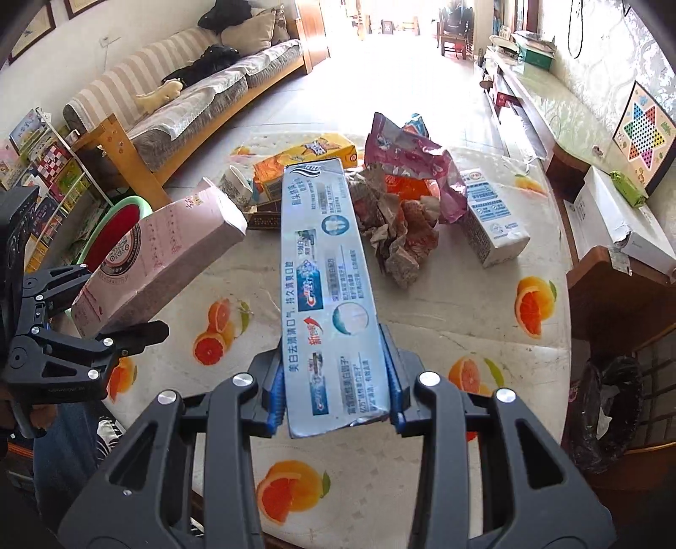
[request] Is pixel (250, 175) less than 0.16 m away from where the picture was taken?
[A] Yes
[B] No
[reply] [B]
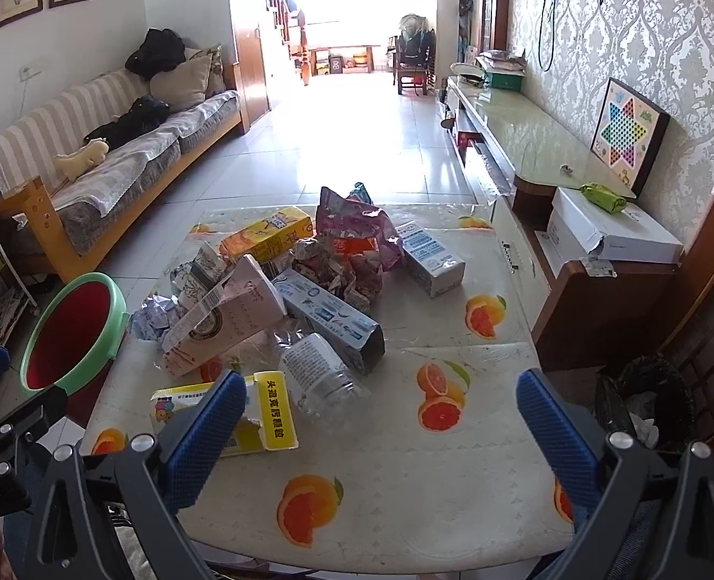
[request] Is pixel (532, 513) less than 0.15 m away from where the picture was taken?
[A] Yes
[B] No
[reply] [B]
